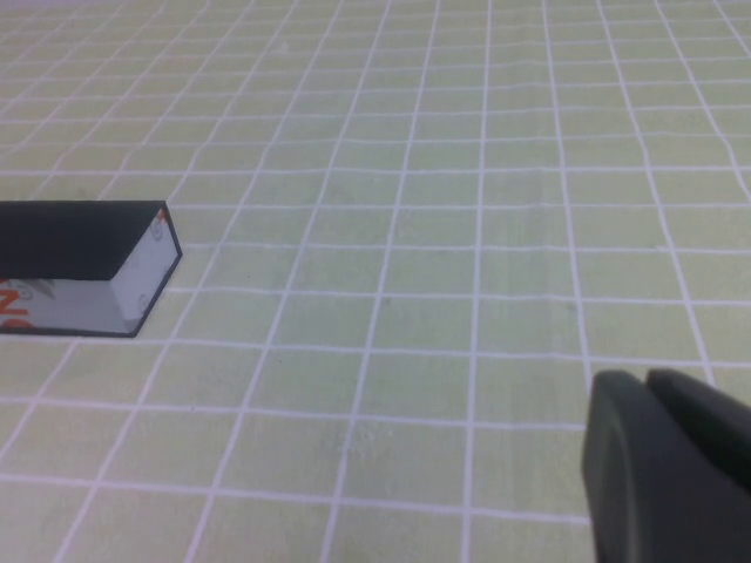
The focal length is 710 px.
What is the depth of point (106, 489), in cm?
28.8
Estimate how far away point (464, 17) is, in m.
0.676
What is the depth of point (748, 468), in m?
0.081
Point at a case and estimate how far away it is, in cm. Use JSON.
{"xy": [70, 251], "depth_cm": 35.2}
